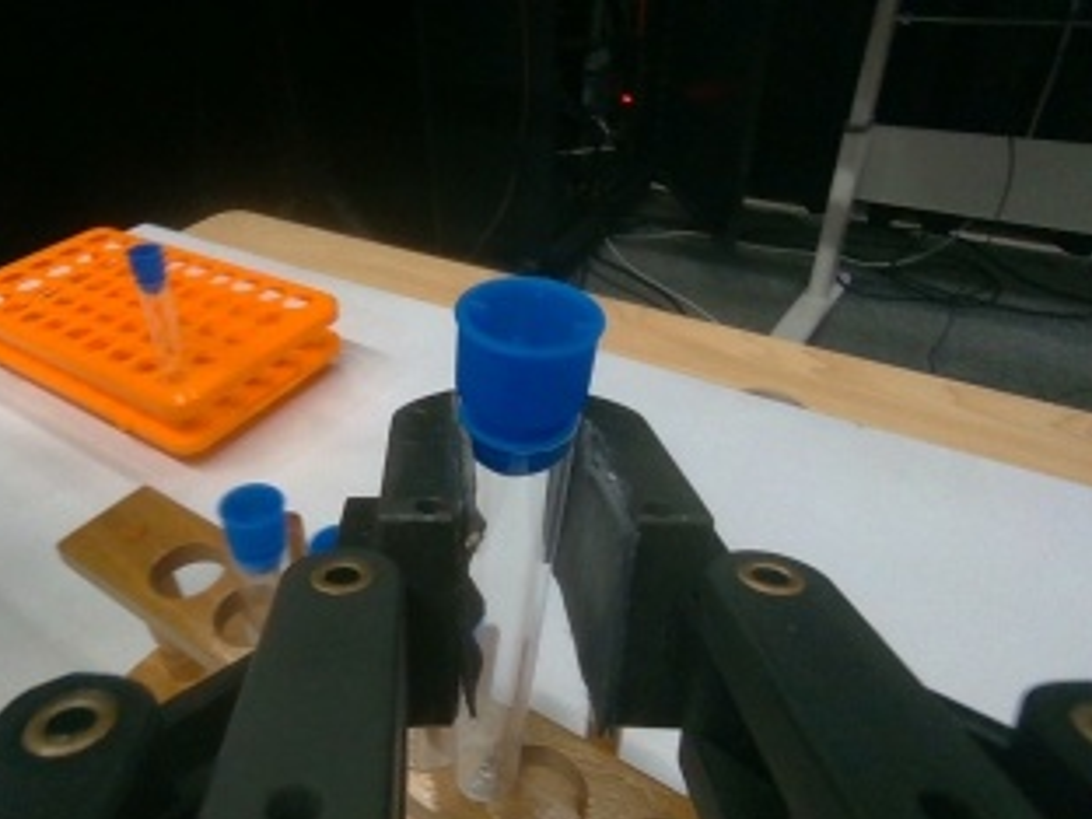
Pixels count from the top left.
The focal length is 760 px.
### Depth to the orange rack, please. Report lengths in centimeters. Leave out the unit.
45.6

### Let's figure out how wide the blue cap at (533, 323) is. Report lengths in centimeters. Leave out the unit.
1.3

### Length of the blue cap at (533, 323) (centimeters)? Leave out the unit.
1.9

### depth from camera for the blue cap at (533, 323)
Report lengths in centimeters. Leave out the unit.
7.3

